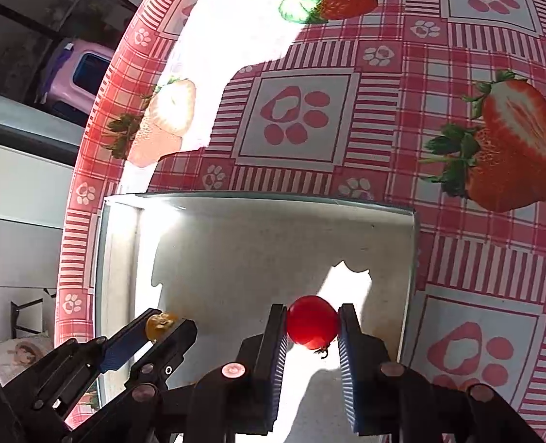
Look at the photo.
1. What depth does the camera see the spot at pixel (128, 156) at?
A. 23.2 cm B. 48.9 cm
A.
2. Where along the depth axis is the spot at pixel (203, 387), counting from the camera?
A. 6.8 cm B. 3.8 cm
A.
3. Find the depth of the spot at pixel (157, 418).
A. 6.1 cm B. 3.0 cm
A.
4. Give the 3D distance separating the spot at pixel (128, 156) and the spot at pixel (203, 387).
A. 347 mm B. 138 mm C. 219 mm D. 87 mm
C.
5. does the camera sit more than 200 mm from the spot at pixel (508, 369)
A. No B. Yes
A.
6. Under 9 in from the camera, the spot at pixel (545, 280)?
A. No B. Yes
B.
